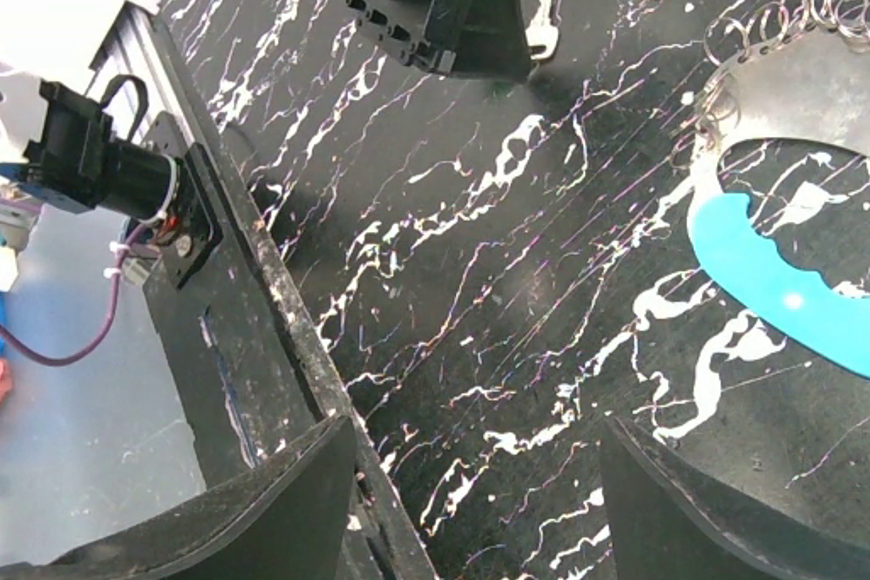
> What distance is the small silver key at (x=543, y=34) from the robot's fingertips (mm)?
Roughly 303mm.
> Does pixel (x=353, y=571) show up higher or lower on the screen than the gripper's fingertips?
Lower.
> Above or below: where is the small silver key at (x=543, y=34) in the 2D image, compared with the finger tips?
Above.
